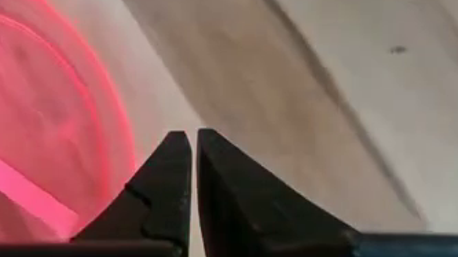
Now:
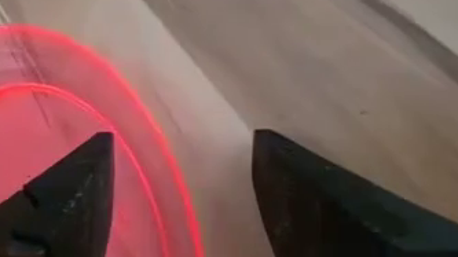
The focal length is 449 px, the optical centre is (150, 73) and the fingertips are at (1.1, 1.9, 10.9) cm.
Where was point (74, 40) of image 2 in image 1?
out of view
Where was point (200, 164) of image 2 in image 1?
[134, 96]
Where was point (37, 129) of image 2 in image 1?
out of view
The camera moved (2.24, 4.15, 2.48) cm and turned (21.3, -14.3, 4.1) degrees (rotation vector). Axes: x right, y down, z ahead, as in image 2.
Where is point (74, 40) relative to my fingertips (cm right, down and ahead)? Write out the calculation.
Same point in image 1: out of view, so can't triangulate
Depth ≈ 15.0 cm
Right of the camera = (x - centre x) · depth / focal length = (74 - 150) · 15.0 / 449 = -2.5 cm
Down from the camera = (y - centre y) · depth / focal length = (40 - 73) · 15.0 / 449 = -1.1 cm
From the fingertips = (right, down, depth) - fingertips = (-2.5, -1.1, 15.0) - (1.1, 1.9, 10.9) = (-3.6, -3.0, 4.1) cm
Between the fingers? no
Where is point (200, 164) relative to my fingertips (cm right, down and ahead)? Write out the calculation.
Same point in image 1: (134, 96)
Lens distortion: small
Without the rotation = (134, 96) rotated by (-21.3, 14.3, -4.1) degrees = (261, 276)
Shift in y = 276 - 164 = 112 px
Pixels from centre = 276 - 73 = 203 px
Depth = (focal length · move down - pixels from centre · move ahead) / shift = (449 · 4.15 - 203 · 2.48) / 112 = (1863.35 - 503.44) / 112 = 1359.91 / 112 = 12.1 cm
Right of the camera = (x - centre x) · depth / focal length = (200 - 150) · 12.1 / 449 = 1.3 cm
Down from the camera = (y - centre y) · depth / focal length = (164 - 73) · 12.1 / 449 = 2.5 cm
From the fingertips = (right, down, depth) - fingertips = (1.3, 2.5, 12.1) - (1.1, 1.9, 10.9) = (0.2, 0.6, 1.2) cm
Between the fingers? maybe
